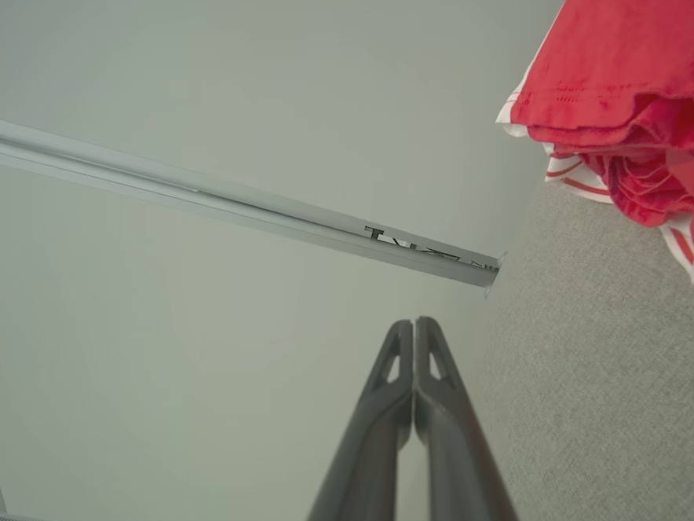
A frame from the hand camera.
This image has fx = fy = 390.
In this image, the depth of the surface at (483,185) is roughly 0.665 m.
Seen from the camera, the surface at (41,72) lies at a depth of 0.676 m.
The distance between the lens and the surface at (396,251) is 0.727 m.
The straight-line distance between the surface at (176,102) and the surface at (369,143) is 0.306 m.
